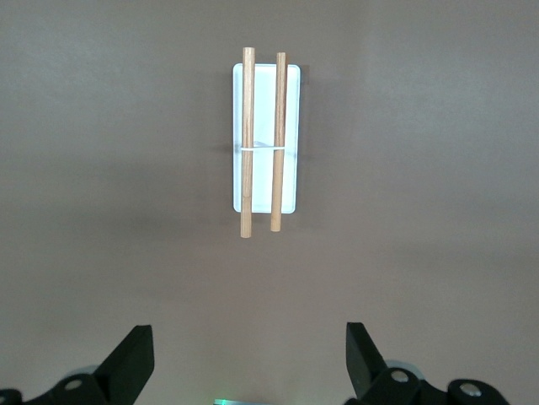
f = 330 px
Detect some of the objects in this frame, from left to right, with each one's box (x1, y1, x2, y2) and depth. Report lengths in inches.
- white rectangular tray: [232, 63, 301, 213], 20.0 in
- wooden stick: [241, 47, 255, 238], 15.0 in
- wooden stick: [270, 52, 288, 232], 16.2 in

